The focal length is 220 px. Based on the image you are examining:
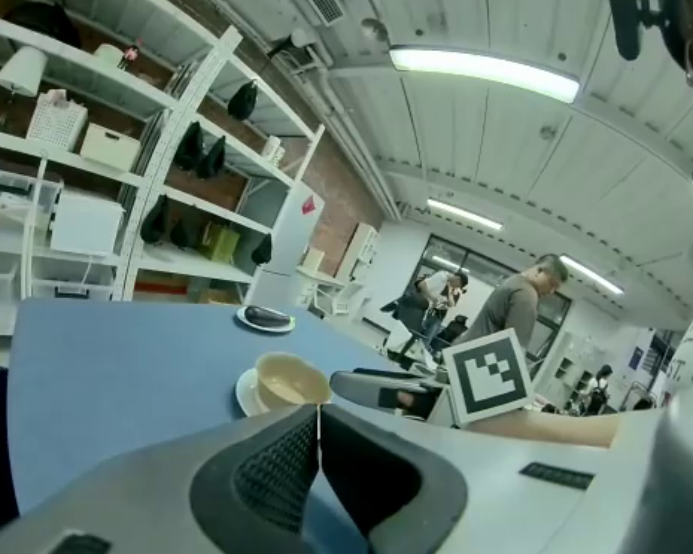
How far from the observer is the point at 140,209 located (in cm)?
81.9

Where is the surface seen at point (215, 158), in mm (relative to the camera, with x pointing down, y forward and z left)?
(-662, 1028, 688)

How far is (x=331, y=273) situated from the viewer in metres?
4.16

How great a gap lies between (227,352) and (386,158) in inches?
151.54

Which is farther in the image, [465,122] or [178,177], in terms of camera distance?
[465,122]

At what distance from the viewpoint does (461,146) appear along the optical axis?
2394 millimetres

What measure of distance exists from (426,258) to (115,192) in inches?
201.49

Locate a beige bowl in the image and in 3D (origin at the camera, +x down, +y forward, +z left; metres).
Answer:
(291, 380), at (0.166, 0.329, 0.085)

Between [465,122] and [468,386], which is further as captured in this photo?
[465,122]

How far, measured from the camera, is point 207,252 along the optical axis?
157.9 cm

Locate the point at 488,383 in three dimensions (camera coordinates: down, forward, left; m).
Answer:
(0.084, 0.160, -0.118)

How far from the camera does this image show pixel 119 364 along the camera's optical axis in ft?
0.59

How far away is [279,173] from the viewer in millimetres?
1518

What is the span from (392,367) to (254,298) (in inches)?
59.86

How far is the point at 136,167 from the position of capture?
1044 mm

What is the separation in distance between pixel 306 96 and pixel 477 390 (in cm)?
276.4

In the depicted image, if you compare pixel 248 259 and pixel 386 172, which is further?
pixel 386 172

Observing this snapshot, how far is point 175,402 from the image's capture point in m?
0.19
